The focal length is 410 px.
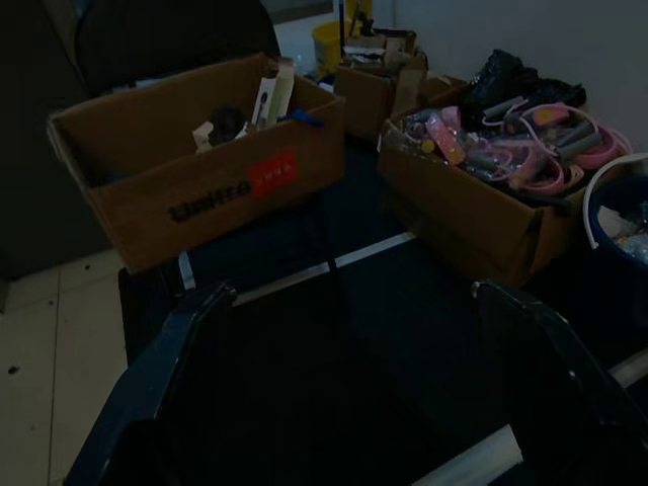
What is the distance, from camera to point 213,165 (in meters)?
0.681

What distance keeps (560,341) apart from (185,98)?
962 mm

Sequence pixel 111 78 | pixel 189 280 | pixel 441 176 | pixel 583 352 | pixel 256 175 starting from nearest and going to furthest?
pixel 583 352, pixel 256 175, pixel 111 78, pixel 441 176, pixel 189 280

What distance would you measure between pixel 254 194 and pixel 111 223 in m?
0.244

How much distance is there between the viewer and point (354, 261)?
1.260 meters

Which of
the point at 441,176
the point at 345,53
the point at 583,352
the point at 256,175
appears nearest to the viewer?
the point at 583,352

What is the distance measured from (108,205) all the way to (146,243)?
0.340 ft

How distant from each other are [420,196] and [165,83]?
68.0 centimetres

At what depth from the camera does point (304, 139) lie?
759 millimetres

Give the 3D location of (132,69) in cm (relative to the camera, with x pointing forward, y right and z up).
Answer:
(89.9, -42.7, 37.6)

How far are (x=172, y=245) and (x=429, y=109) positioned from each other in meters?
0.744

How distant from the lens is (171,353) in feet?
0.251

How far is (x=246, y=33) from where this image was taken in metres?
0.943

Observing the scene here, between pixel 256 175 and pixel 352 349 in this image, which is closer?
pixel 256 175

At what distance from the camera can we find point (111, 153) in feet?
2.882

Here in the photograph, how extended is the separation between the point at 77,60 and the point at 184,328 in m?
1.024

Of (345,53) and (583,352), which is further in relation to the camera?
(345,53)

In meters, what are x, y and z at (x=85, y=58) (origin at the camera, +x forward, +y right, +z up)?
(0.867, -0.510, 0.386)

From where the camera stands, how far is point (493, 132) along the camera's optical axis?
1079 millimetres

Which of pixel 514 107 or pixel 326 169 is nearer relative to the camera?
pixel 326 169

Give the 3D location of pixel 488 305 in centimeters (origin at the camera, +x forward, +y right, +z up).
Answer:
(10.9, 4.2, -1.7)

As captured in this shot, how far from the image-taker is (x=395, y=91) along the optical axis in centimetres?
150.1

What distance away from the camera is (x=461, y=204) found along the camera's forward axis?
3.367 feet
